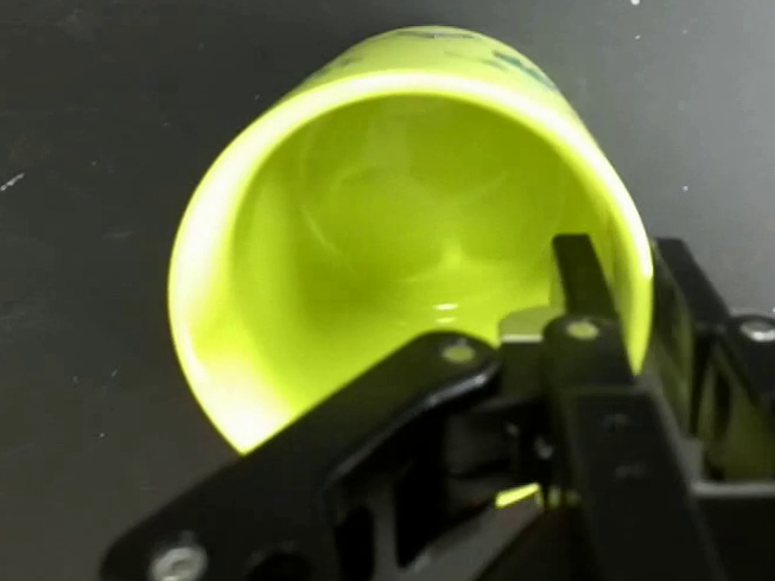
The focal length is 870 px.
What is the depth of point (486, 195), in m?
0.234
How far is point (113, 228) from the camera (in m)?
0.249
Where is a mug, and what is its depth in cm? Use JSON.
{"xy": [404, 185], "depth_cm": 23.2}
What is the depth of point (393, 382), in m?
0.113
